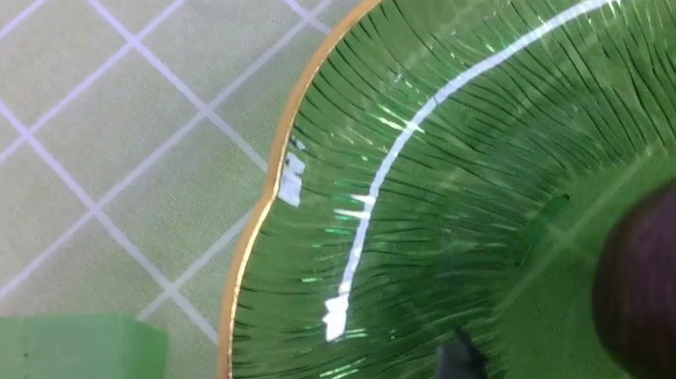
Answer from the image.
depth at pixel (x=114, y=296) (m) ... 0.233
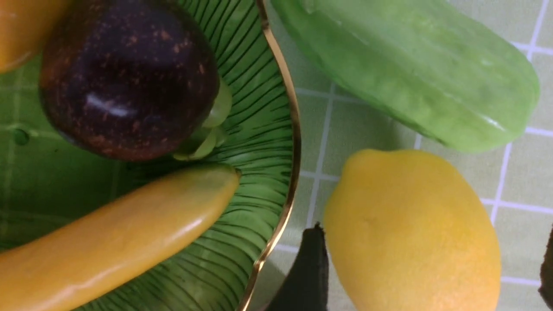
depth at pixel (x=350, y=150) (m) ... 0.199
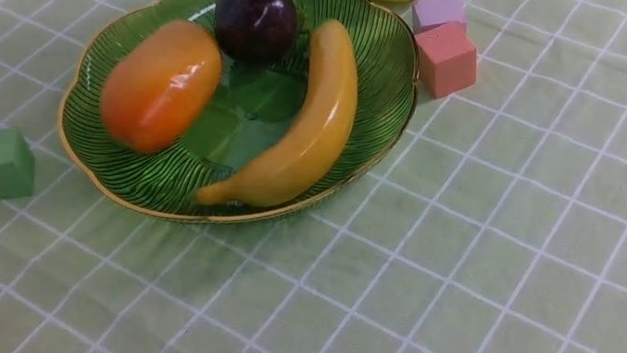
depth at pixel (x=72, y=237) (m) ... 0.533
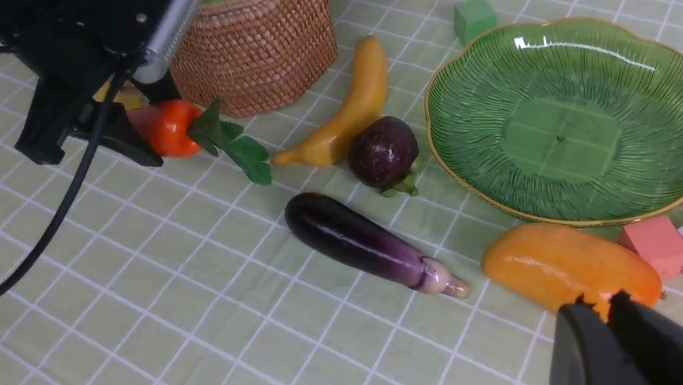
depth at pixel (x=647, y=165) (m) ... 0.517
